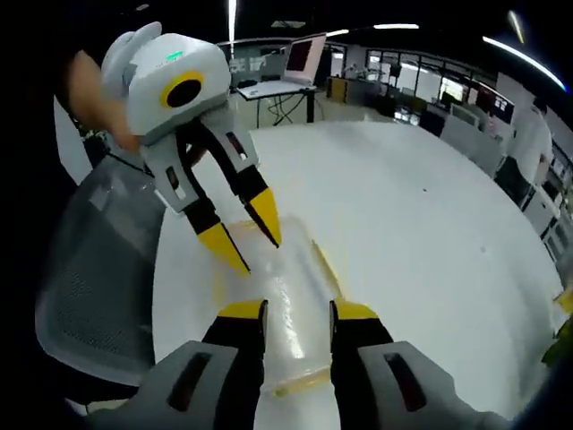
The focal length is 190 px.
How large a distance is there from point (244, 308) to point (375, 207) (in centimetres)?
31.6

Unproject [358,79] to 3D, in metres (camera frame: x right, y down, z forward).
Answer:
(1.746, -3.758, 3.937)

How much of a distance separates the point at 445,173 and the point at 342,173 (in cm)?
38.7

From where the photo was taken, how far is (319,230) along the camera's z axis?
30.4cm

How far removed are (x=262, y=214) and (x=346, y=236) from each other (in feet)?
0.60

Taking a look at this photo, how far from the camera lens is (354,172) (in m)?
0.43

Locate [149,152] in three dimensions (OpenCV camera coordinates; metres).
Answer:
(-0.107, -0.049, 0.106)

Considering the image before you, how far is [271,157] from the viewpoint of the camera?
1.574 ft

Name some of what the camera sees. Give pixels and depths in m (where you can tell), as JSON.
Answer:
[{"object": "grey mesh chair", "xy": [98, 269]}, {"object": "container", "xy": [288, 300], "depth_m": 0.223}, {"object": "stand", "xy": [300, 58], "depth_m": 0.614}, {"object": "yellow latch", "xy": [324, 262], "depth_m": 0.263}]

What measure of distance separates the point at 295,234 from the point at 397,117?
4636 millimetres

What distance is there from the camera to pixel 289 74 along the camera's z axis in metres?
0.71

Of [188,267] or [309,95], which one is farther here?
[309,95]

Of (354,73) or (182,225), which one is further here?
(354,73)

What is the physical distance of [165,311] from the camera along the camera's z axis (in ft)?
0.65

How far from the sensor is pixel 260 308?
9.8cm

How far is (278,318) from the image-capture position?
20.6 centimetres

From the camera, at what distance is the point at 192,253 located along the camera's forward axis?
272 mm

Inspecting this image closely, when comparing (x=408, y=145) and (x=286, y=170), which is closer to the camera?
(x=286, y=170)
